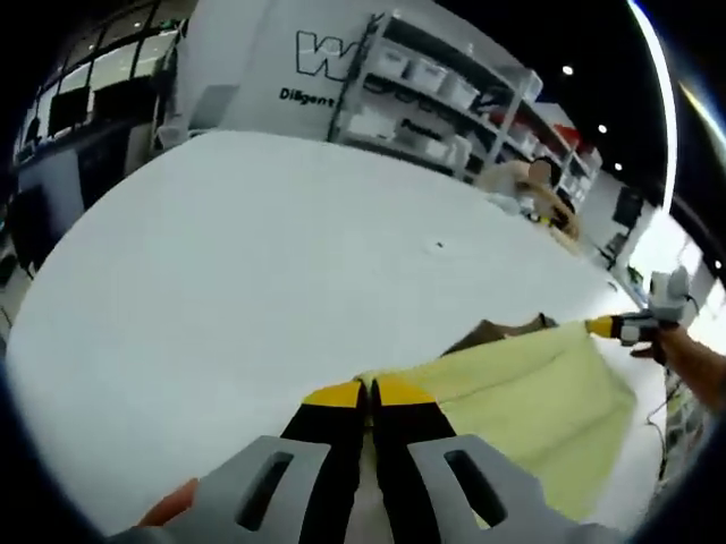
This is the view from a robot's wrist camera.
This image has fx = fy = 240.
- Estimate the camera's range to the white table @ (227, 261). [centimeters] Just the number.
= 17.2
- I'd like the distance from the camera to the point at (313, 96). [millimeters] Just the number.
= 1792
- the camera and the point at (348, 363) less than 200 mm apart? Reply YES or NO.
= YES
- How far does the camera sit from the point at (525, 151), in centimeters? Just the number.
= 213.2
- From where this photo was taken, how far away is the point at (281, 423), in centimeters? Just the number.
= 9.7
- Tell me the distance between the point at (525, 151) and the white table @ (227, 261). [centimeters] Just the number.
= 311.4
